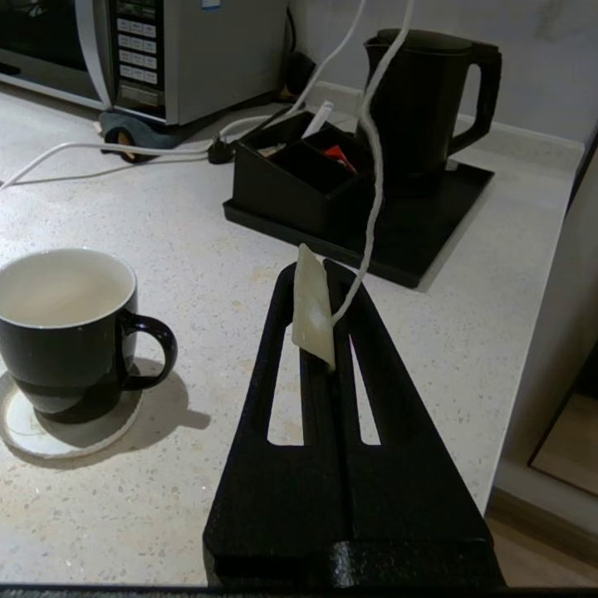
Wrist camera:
Please work out how wide the cup is. Answer: 9.2 cm
If you stretched a string from the black tray straight to the cup, how long would it be? Answer: 55.0 cm
Would you say the black tray or the cup is farther from the camera? Answer: the black tray
How far from the camera would you say the kettle is? Answer: 66.6 cm
How far is the round coaster from the kettle? Answer: 56.7 cm
